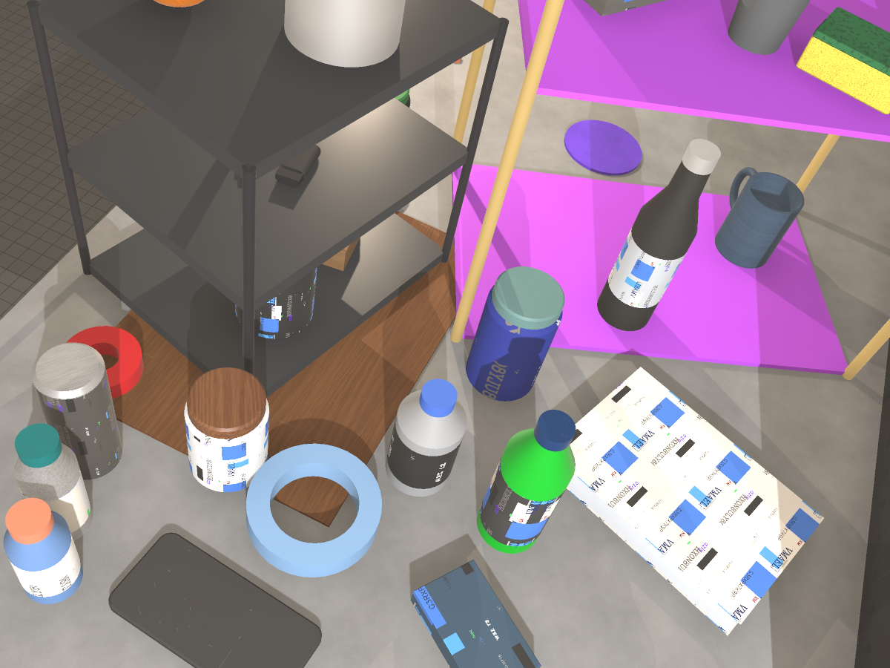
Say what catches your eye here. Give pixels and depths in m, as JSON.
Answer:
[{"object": "bottle", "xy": [53, 476], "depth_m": 0.670}]

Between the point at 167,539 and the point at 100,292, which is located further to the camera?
the point at 100,292

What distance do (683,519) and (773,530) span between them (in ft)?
0.284

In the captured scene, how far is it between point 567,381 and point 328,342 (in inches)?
9.81

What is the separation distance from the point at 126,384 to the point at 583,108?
0.716 metres

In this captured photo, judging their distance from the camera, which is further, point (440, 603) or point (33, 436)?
point (440, 603)

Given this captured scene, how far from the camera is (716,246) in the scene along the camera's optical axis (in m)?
1.091

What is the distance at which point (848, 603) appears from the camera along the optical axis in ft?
2.732

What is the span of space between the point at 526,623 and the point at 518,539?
0.070 m

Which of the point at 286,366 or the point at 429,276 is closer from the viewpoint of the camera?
the point at 286,366

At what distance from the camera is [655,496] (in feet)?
2.739

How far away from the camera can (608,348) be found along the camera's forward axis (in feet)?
3.164

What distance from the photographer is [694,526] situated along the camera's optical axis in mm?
822

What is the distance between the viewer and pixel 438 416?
0.748 meters

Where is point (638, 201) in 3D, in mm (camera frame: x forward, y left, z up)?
(1119, -239, 164)

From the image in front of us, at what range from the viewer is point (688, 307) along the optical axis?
1.022 metres

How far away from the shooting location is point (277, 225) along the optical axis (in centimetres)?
78.0

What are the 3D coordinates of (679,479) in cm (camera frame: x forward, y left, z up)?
(85.1, -22.1, -13.7)
